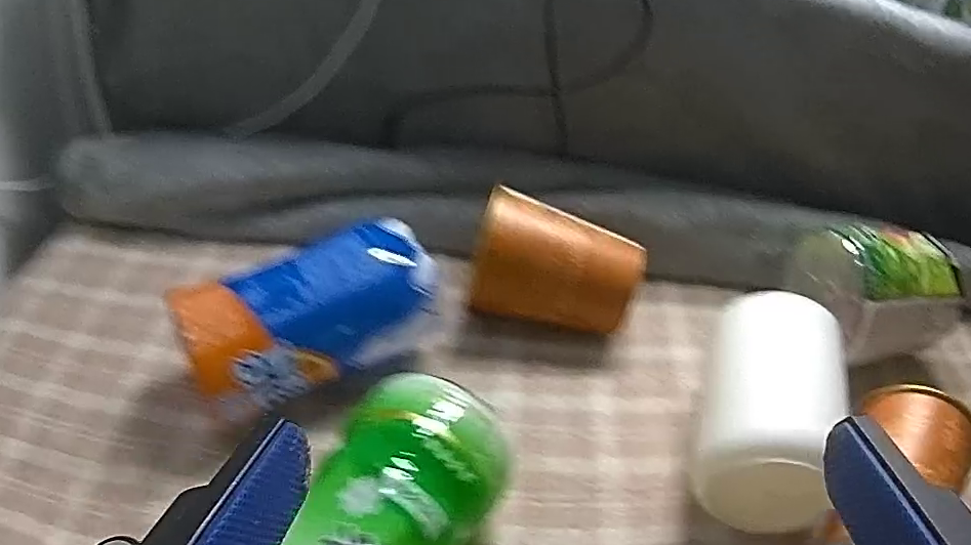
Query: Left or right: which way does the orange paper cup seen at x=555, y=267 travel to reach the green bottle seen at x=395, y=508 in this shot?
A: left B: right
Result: A
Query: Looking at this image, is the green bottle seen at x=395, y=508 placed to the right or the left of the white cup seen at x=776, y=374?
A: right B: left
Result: B
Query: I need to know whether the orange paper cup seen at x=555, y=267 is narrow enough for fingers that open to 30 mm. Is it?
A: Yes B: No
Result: B
